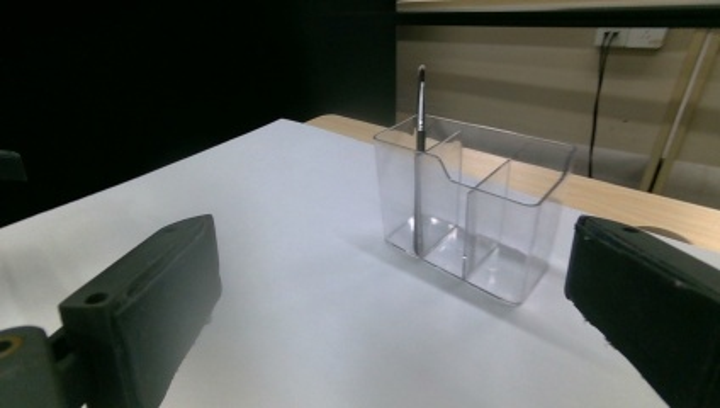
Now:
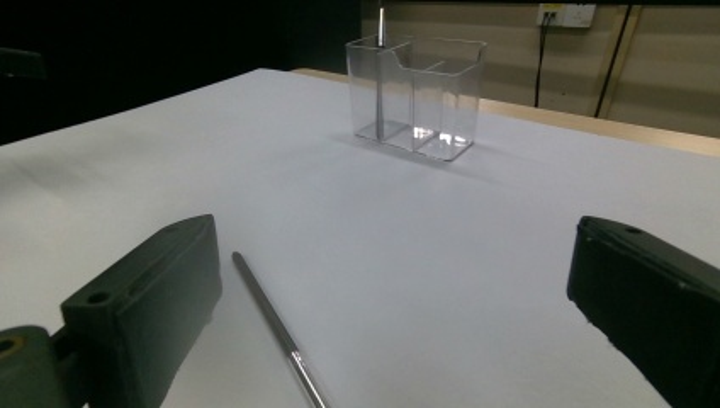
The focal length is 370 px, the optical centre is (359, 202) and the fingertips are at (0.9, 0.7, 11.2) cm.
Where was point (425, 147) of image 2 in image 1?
[480, 272]
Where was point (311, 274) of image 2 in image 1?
out of view
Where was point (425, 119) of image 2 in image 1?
[480, 230]
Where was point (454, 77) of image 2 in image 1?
[529, 205]
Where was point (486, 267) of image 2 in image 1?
out of view
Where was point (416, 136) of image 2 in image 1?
[468, 256]
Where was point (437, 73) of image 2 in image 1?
[504, 198]
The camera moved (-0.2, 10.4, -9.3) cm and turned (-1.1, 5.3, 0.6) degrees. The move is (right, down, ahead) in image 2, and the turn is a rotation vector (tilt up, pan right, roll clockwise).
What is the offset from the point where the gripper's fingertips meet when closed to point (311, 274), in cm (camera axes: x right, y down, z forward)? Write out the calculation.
Same point in image 1: out of view, so can't triangulate
Depth by eye ≈ 24.8 cm
Right of the camera = (x − centre x) × depth ÷ focal length = (311 − 359) × 24.8 ÷ 370 = -3.2 cm
Down from the camera = (y − centre y) × depth ÷ focal length = (274 − 202) × 24.8 ÷ 370 = 4.8 cm
Offset = (right, down, depth) − fingertips = (-3.2, 4.8, 24.8) − (0.9, 0.7, 11.2) = (-4.1, 4.1, 13.6) cm
Would the fingertips close on that exact spot? no
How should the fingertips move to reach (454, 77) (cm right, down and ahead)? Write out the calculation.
Same point in image 1: (529, 205)
Lens distortion: small
Corrected for the turn = (529, 205) rotated by (1.1, -5.3, -0.6) degrees = (489, 196)
Shift in y = 196 − 77 = 119 px
Pixels from centre = 196 − 202 = -6 px
Depth = (focal length × move down − pixels from centre × move ahead) ÷ shift = (370 × 10.4 − (-6) × (-9.3)) ÷ 119 = (3848 − 55.8) ÷ 119 = 3792.2 ÷ 119 = 31.9 cm
Right of the camera = (x − centre x) × depth ÷ focal length = (454 − 359) × 31.9 ÷ 370 = 8.2 cm
Down from the camera = (y − centre y) × depth ÷ focal length = (77 − 202) × 31.9 ÷ 370 = -10.8 cm
Offset = (right, down, depth) − fingertips = (8.2, -10.8, 31.9) − (0.9, 0.7, 11.2) = (7.3, -11.5, 20.7) cm
Would the fingertips close on that exact spot? no
